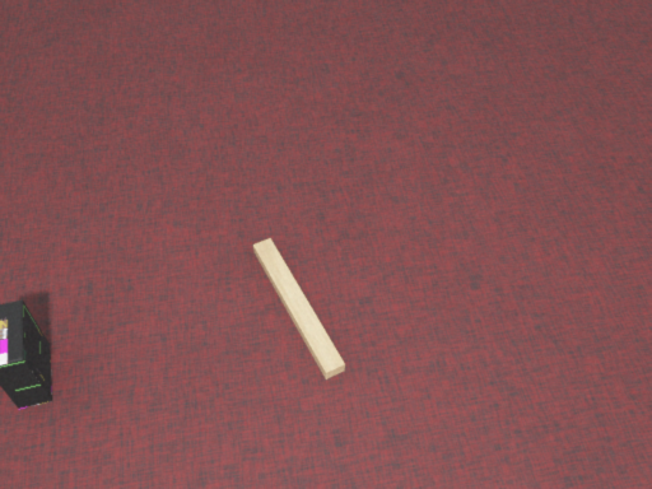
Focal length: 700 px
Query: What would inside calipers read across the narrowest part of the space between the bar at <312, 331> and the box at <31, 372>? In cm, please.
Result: 16
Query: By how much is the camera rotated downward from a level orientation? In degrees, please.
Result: 52
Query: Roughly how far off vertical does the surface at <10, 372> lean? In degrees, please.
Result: 0
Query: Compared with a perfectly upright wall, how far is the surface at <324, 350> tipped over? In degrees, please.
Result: 89
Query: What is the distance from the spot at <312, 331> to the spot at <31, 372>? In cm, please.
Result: 18
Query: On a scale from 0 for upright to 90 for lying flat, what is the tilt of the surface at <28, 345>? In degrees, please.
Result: 1
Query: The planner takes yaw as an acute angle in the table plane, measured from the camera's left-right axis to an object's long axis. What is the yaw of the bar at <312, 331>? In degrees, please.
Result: 63
